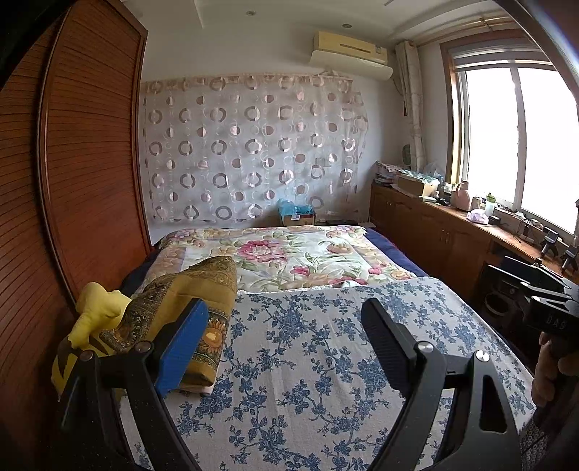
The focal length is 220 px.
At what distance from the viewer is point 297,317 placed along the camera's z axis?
1.218ft

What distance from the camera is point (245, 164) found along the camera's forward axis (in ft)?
6.142

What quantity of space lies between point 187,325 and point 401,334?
0.296 feet

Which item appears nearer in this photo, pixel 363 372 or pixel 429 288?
pixel 363 372

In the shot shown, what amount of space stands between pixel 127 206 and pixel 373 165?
2.146 m

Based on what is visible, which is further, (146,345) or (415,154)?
(415,154)

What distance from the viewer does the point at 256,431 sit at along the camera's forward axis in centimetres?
18.3

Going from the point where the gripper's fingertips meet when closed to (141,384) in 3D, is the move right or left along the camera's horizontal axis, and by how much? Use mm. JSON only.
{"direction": "left", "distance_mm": 44}

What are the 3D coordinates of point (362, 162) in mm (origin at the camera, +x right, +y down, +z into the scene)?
(779, -806, 2033)

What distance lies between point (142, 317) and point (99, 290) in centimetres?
31.2

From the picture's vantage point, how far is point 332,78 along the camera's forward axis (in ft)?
5.383

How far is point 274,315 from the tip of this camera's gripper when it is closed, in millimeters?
261

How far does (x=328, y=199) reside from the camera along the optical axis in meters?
2.122

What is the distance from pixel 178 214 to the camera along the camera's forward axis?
192.6cm

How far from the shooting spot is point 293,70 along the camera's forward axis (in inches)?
62.23

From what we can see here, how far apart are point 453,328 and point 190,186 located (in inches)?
80.52

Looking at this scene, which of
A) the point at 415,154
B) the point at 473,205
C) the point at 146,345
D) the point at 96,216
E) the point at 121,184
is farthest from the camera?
the point at 415,154

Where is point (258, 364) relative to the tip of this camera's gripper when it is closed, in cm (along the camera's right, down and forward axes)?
(-3.5, 13.2, 14.7)

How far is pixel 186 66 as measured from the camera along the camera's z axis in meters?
1.395

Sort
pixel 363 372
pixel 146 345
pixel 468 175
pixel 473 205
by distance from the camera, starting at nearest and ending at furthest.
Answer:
pixel 146 345
pixel 363 372
pixel 473 205
pixel 468 175

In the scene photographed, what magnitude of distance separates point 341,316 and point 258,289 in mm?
529

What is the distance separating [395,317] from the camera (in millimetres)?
366

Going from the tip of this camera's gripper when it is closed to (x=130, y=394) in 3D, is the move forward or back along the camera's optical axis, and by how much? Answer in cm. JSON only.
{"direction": "back", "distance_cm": 8.6}

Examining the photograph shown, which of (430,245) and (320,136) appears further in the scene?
(320,136)

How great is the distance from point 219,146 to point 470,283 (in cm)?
219.8

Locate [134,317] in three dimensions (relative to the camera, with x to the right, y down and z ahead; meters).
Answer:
(-0.213, 0.105, 0.257)

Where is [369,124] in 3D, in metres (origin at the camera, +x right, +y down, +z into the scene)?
(0.853, -1.194, 1.888)
